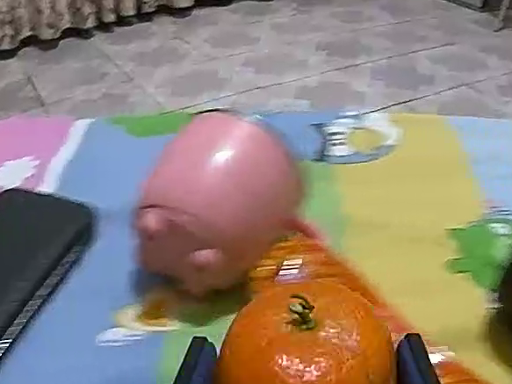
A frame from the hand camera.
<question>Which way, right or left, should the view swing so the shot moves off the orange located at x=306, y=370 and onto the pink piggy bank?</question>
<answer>Left.</answer>
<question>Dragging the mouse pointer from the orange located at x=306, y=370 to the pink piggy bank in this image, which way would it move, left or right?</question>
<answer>Left.</answer>
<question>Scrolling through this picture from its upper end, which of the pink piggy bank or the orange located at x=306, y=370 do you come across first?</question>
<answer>The pink piggy bank.</answer>
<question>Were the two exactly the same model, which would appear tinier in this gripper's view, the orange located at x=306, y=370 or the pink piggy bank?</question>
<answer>The pink piggy bank.</answer>
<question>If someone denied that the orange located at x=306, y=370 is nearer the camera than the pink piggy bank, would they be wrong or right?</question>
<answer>Wrong.</answer>
